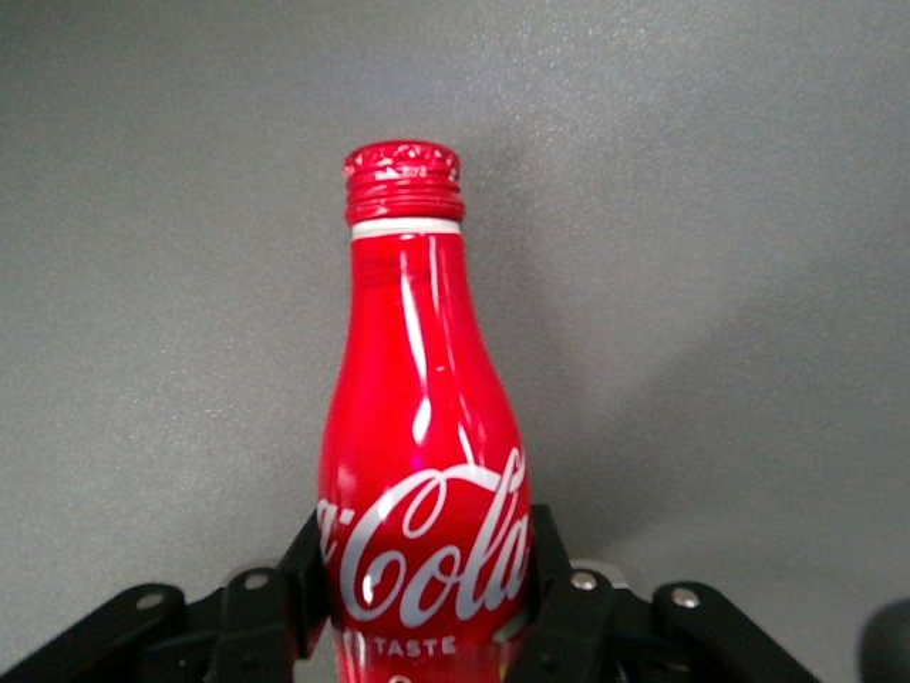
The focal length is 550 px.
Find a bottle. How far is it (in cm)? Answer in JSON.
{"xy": [424, 498], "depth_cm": 10.3}
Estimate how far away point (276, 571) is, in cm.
11.1
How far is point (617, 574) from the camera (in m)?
0.124
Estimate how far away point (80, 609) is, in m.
0.172
